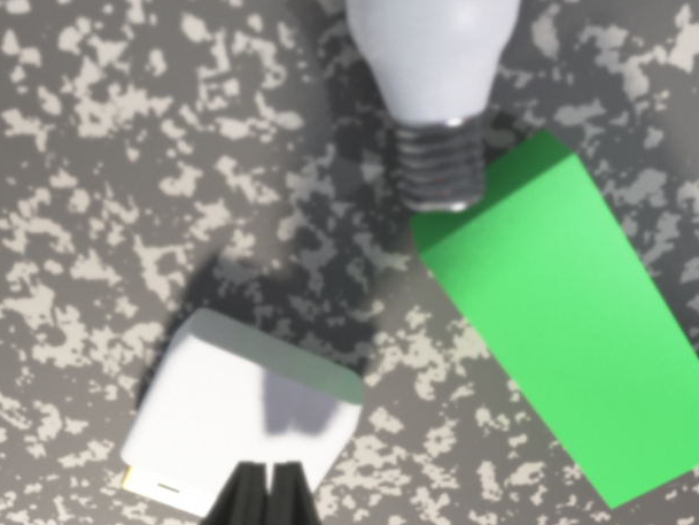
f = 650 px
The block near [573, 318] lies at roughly 11.0 cm from the camera.
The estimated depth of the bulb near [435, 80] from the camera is 8.8 cm.
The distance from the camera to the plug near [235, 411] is 12.1 cm.
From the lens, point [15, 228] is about 11.8 cm away.
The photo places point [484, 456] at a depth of 14.3 cm.
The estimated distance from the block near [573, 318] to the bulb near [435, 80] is 4.8 cm.
